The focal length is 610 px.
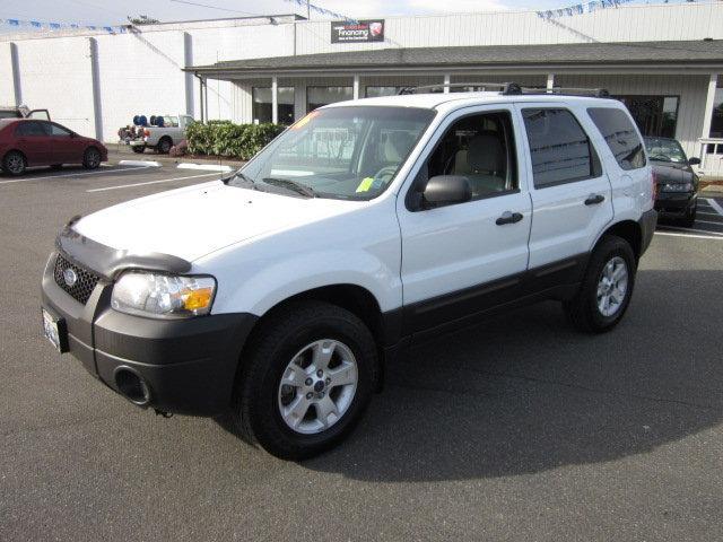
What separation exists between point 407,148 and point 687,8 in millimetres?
21806

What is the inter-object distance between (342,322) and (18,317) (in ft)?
11.4

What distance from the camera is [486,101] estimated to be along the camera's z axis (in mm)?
3996

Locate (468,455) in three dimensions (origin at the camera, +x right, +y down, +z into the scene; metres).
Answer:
(0.57, 0.98, 3.26)

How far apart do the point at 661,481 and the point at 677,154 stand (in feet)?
32.1

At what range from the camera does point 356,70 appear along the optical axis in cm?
2141

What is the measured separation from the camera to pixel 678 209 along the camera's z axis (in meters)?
9.88

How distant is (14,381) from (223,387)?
6.66 feet

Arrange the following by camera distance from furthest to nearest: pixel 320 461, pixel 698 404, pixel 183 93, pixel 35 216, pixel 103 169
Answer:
pixel 183 93 > pixel 103 169 > pixel 35 216 > pixel 698 404 > pixel 320 461

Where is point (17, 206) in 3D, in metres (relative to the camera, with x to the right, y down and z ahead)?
(-6.33, -1.20, 11.30)

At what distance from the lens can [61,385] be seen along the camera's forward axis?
3965 millimetres

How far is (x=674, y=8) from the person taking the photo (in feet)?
68.7

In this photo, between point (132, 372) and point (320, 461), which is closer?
point (132, 372)

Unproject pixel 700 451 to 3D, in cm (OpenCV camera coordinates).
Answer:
(185, 98, 334)

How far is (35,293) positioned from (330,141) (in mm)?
3568

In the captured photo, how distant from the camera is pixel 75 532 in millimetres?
2625

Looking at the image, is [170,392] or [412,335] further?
[412,335]

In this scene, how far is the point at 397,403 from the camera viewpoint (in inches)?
152

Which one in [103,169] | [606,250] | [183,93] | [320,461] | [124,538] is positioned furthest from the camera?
[183,93]

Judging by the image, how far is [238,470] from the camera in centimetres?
310

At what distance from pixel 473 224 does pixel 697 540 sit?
1.97 meters

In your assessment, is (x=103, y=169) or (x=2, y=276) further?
(x=103, y=169)

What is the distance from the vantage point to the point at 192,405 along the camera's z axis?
278cm
